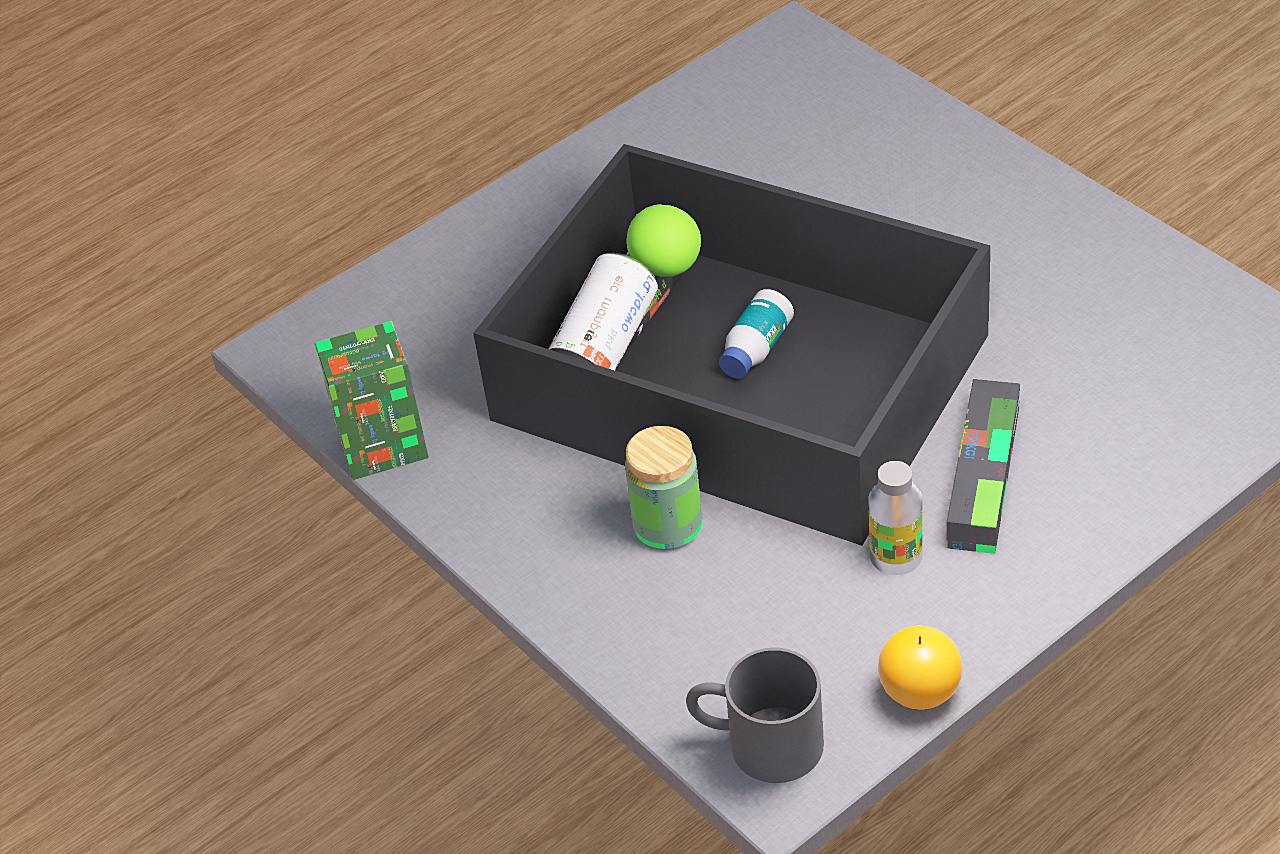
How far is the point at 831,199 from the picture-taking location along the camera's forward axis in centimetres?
250.1

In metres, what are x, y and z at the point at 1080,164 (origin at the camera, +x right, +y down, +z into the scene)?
(0.640, -0.382, 3.434)

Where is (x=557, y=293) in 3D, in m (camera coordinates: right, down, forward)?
(-0.082, -0.133, 2.350)

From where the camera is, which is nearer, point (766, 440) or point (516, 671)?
point (766, 440)

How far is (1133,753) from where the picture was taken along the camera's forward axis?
8.920 ft

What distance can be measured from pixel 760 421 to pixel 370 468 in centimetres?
40.2

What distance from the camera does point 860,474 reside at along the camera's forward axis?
2098mm

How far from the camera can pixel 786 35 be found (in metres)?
2.703

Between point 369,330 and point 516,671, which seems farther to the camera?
point 516,671

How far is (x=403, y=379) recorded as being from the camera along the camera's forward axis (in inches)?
87.00

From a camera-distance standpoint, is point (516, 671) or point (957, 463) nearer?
point (957, 463)

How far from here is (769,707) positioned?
6.704 feet

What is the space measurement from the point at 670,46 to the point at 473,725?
1324 millimetres

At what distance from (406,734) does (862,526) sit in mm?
879

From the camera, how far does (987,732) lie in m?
2.757

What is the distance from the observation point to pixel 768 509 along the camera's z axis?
2.198 metres

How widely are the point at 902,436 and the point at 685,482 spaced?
0.212 metres
